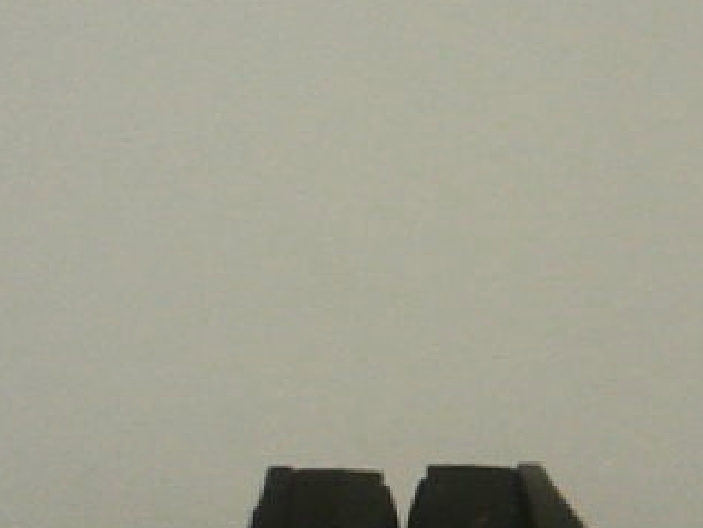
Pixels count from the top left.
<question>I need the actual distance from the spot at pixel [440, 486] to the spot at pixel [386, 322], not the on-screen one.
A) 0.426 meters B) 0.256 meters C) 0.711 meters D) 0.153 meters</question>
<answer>C) 0.711 meters</answer>
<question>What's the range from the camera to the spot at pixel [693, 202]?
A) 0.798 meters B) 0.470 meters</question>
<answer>A) 0.798 meters</answer>
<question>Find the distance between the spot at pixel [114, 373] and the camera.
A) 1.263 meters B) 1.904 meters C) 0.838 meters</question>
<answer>C) 0.838 meters</answer>
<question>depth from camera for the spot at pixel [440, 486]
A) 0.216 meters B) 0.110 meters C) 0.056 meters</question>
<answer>B) 0.110 meters</answer>
